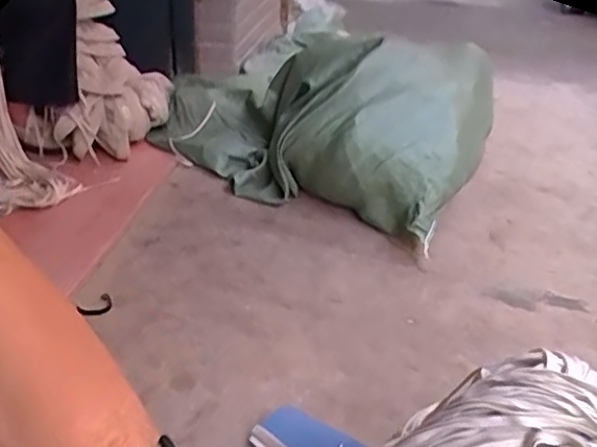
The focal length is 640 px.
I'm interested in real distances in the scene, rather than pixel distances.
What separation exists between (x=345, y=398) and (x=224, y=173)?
0.842 metres

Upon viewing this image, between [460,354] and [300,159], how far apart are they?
64.8cm

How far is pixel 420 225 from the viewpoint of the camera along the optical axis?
137.3 centimetres

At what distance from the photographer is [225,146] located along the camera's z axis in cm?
175.4

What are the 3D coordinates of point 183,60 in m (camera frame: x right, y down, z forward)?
(-0.427, -0.605, 2.364)

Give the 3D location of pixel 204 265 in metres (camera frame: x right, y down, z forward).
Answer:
(-0.199, 0.089, 1.347)

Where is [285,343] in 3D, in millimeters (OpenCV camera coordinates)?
(-22, 203, 1085)

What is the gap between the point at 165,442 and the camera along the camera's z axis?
24.8 centimetres

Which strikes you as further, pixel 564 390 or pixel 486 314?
pixel 486 314

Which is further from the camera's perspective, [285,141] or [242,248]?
[285,141]

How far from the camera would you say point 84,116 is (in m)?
1.662

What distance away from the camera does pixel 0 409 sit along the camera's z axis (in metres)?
0.259

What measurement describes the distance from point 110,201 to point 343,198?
57.9 centimetres

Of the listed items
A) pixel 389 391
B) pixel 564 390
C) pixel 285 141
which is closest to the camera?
pixel 564 390

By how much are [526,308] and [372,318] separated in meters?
0.304

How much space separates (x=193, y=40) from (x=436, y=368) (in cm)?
171.5

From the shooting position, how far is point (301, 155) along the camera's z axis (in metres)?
1.540

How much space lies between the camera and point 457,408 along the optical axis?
58.9 cm

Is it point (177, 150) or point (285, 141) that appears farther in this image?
point (177, 150)

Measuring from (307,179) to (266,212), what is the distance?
0.472 ft

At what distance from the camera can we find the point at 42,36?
66.25 inches

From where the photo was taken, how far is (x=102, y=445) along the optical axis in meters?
0.241

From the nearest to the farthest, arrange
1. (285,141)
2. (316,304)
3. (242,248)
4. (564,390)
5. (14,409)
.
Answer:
(14,409) → (564,390) → (316,304) → (242,248) → (285,141)
